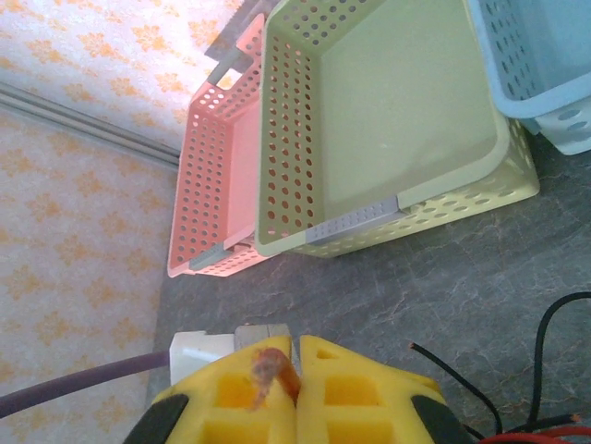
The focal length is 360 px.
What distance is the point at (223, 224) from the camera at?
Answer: about 21.0 in
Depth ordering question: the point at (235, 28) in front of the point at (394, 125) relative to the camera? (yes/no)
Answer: no
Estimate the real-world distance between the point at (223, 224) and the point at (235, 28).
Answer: about 11.8 in
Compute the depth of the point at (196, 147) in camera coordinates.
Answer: about 21.8 in
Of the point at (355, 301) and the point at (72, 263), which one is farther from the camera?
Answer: the point at (72, 263)
